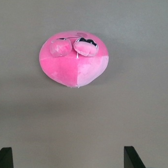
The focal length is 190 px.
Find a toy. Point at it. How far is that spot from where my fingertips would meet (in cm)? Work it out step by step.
Where the fingertips would meet: pixel (68, 150), depth ≈ 16.4 cm
Toy: pixel (75, 64), depth ≈ 46.2 cm
Ahead = object depth - fingertip depth = 46.2 - 16.4 = 29.8 cm
Right of the fingertips ≈ -0.2 cm
Down from the fingertips ≈ -10.2 cm
Straight-line distance = √(ahead² + right² + down²) = √(29.8² + (-0.2)² + (-10.2)²) = 31.5 cm
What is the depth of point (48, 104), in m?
0.622
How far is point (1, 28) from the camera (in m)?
0.582
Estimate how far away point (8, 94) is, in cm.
61.9
